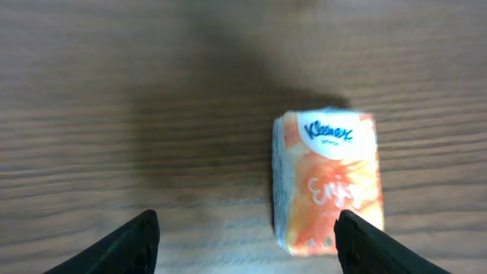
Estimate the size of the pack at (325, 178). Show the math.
Real span ≈ 7.4 cm
Edges: (322, 109), (330, 253)
Span in pixels = √((330 − 322)² + (253 − 109)²) = 144 px
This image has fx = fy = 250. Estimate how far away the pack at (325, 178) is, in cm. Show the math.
Distance = focal length × real span / span in pixels = 250 × 7.4 / 144 = 12.8 cm
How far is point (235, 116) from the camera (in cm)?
15.6
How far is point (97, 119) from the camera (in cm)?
14.5
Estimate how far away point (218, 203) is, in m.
0.148
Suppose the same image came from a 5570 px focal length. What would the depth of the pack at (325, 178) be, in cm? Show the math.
Distance = focal length × real span / span in pixels = 5570 × 7.4 / 144 = 286.2 cm
